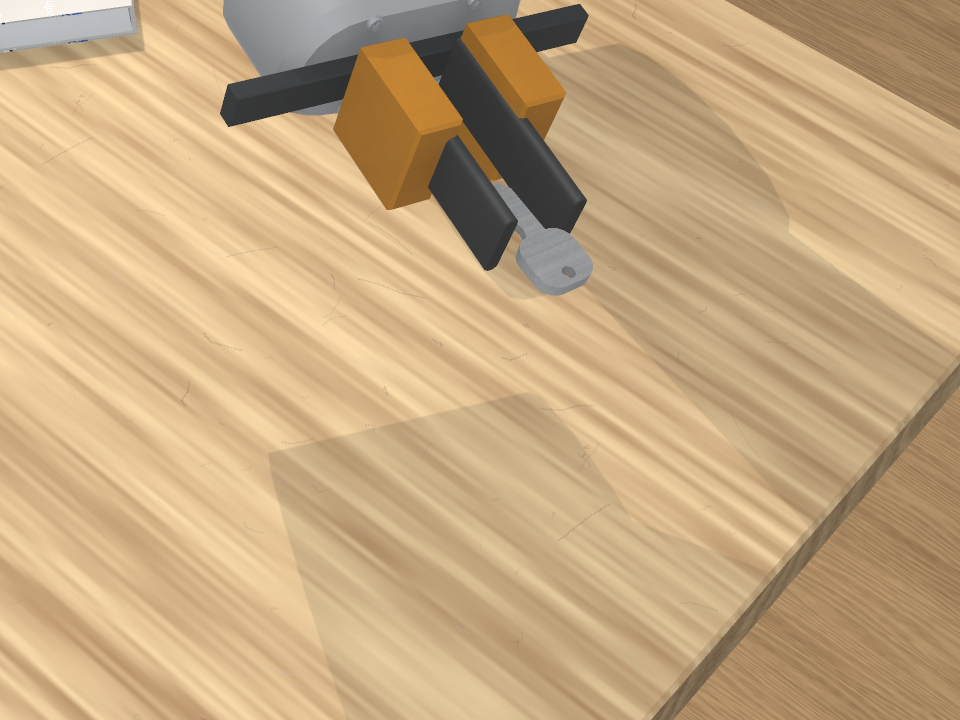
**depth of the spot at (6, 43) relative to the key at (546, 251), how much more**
approximately 0.274 m

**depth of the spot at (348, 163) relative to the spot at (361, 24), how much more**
approximately 0.231 m

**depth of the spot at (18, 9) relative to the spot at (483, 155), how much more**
approximately 0.234 m

